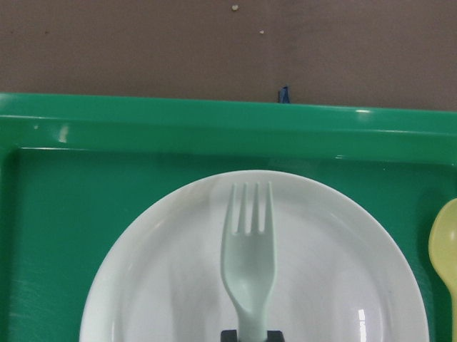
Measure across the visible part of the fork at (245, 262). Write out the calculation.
Actual span: about 2.9 cm
Endpoints: (220, 263), (275, 261)
Span in pixels = sqrt((275 - 220)^2 + (263 - 261)^2) = 55 px
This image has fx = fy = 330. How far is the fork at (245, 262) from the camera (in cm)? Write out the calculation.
Depth = focal length * actual span / span in pixels = 330 * 2.9 / 55 = 17.4 cm
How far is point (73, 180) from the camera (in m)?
0.20
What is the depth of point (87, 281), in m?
0.20
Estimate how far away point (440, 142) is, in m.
0.18
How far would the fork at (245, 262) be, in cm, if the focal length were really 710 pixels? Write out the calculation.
Depth = focal length * actual span / span in pixels = 710 * 2.9 / 55 = 37.4 cm
